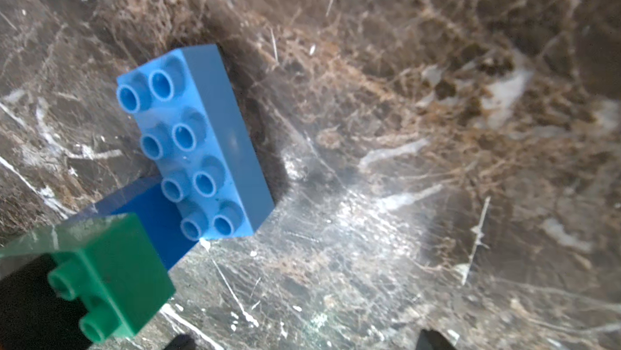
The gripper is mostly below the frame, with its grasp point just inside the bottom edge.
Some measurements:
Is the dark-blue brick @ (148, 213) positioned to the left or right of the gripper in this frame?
Left, as far as I can tell.
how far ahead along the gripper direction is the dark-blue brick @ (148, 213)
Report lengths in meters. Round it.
I'd say 0.03 m.
